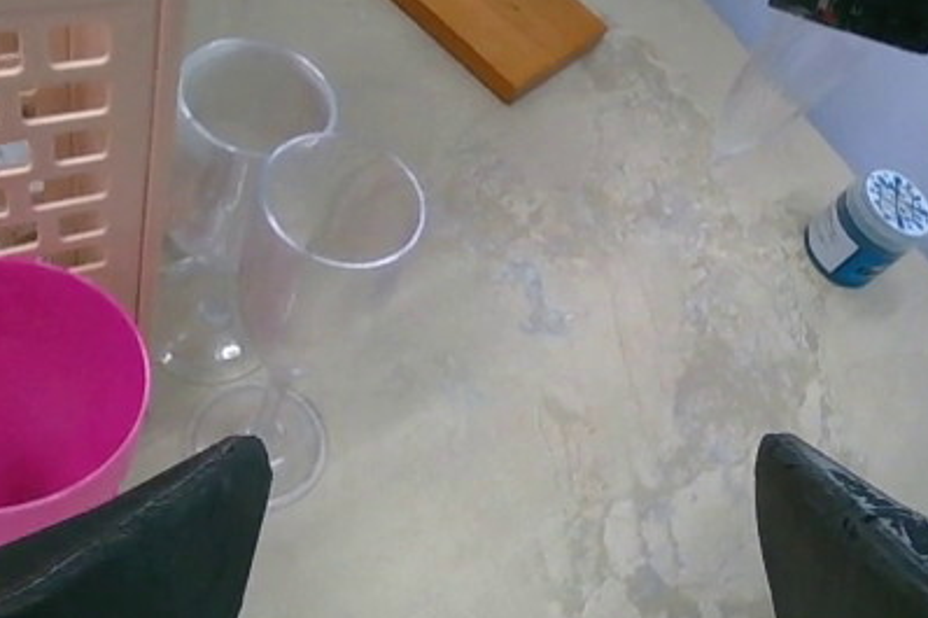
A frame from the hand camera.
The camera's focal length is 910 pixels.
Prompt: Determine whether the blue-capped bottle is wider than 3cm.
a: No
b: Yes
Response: b

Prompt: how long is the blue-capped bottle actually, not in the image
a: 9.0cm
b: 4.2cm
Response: a

